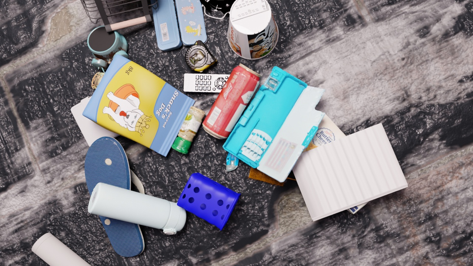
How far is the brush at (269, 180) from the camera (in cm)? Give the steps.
Edges: (250, 169), (295, 180)
Physical span across the line of sight ≈ 10.9 cm
Span in pixels = √((295 − 250)² + (180 − 169)²) = 46 px
Focal length ≈ 340 px
Depth = focal length × physical span ÷ span in pixels = 340 × 10.9 ÷ 46 = 80.6 cm
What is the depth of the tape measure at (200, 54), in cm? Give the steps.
Edges: (191, 46), (207, 68)
Physical span across the line of sight ≈ 6.6 cm
Span in pixels = √((207 − 191)² + (68 − 46)²) = 27 px
Depth = focal length × physical span ÷ span in pixels = 340 × 6.6 ÷ 27 = 83.1 cm
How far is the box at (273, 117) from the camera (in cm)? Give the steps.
Edges: (304, 82), (250, 166)
Physical span across the line of sight ≈ 22.3 cm
Span in pixels = √((304 − 250)² + (166 − 82)²) = 100 px
Depth = focal length × physical span ÷ span in pixels = 340 × 22.3 ÷ 100 = 75.8 cm
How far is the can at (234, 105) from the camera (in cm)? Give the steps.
Edges: (250, 69), (212, 136)
Physical span across the line of sight ≈ 17.4 cm
Span in pixels = √((250 − 212)² + (136 − 69)²) = 77 px
Depth = focal length × physical span ÷ span in pixels = 340 × 17.4 ÷ 77 = 76.8 cm
